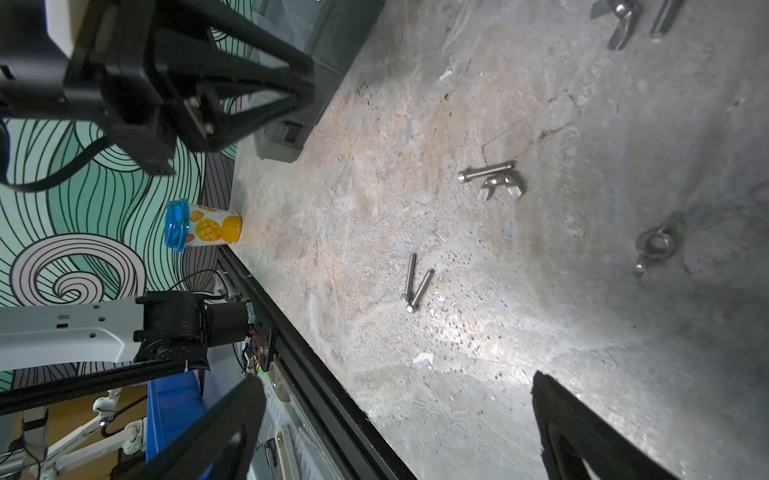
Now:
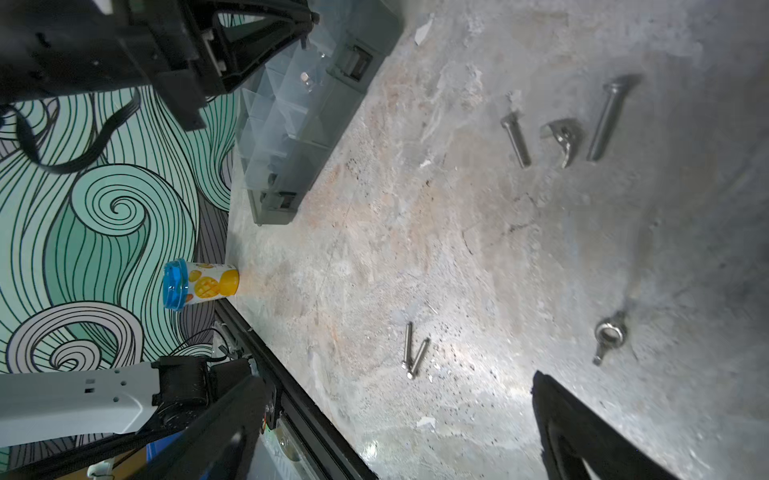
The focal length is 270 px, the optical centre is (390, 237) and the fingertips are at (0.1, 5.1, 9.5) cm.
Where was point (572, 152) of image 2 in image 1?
[629, 30]
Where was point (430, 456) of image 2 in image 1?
[425, 394]
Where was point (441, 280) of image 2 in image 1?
[453, 204]
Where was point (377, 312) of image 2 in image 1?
[380, 246]
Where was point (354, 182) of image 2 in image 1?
[364, 108]
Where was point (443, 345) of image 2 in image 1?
[449, 275]
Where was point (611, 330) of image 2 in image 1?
[658, 240]
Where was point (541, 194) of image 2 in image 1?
[584, 89]
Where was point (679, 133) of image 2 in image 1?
out of view
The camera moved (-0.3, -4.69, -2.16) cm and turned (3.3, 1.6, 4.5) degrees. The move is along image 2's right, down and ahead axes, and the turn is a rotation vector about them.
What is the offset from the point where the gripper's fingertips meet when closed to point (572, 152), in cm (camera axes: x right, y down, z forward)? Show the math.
Match in image 1: (629, 30)
Lens distortion: small
With the camera's turn undone = (629, 30) rotated by (-3.3, -1.6, -4.5) degrees = (591, 42)
Shift in y = 42 - 152 = -110 px
Pixels from centre = 42 - 237 = -195 px
Depth = (focal length × move down - pixels from centre × move ahead) / shift = (270 × (-4.69) - (-195) × (-2.16)) / (-110) = (-1266.3 - 421.2) / (-110) = -1687.5 / (-110) = 15.3 cm
Right of the camera ≈ 10.3 cm
Down from the camera ≈ -4.5 cm
From the fingertips = (right, down, depth) - fingertips = (10.3, -4.5, 15.3) - (0.1, 5.1, 9.5) = (10.2, -9.6, 5.8) cm
Between the fingers? no
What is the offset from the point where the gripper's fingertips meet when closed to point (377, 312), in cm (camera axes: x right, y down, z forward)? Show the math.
Match in image 1: (380, 246)
Lens distortion: small, but non-square pixels can throw off triangulation
Estimated depth ≈ 27.0 cm
Right of the camera ≈ -1.2 cm
Down from the camera ≈ 7.0 cm
From the fingertips = (right, down, depth) - fingertips = (-1.2, 7.0, 27.0) - (0.1, 5.1, 9.5) = (-1.3, 1.9, 17.5) cm
Between the fingers? no
